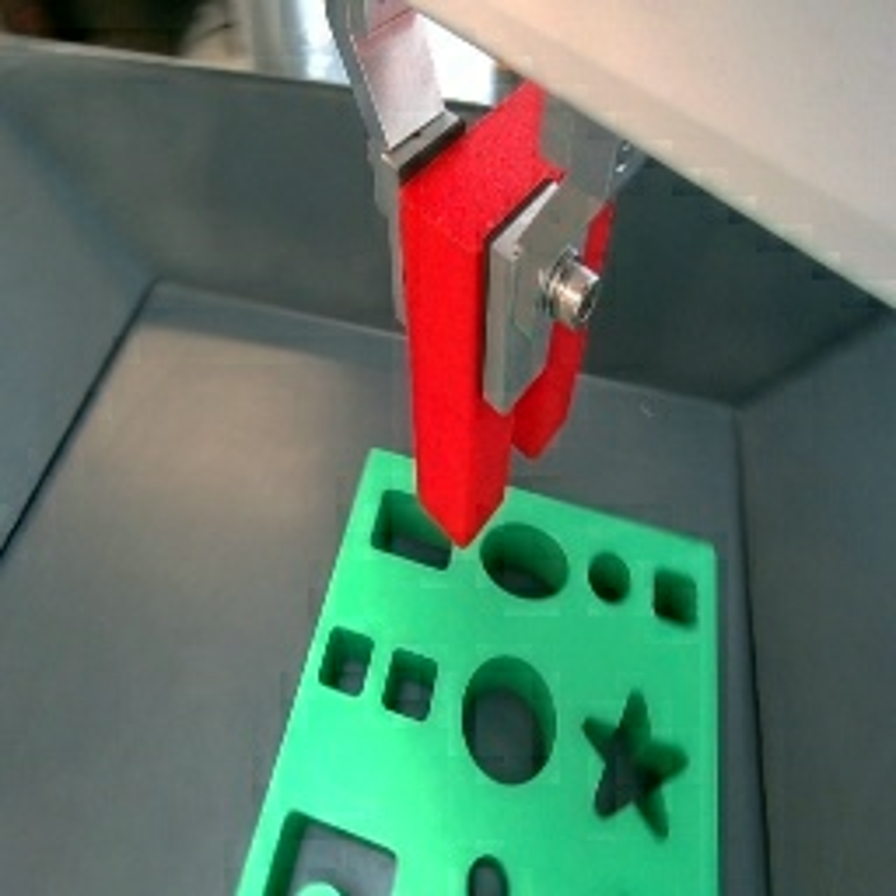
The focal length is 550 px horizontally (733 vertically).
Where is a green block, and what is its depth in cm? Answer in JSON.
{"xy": [530, 708], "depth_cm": 34.6}
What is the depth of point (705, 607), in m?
0.326
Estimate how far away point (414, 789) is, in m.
0.287
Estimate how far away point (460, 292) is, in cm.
12.3
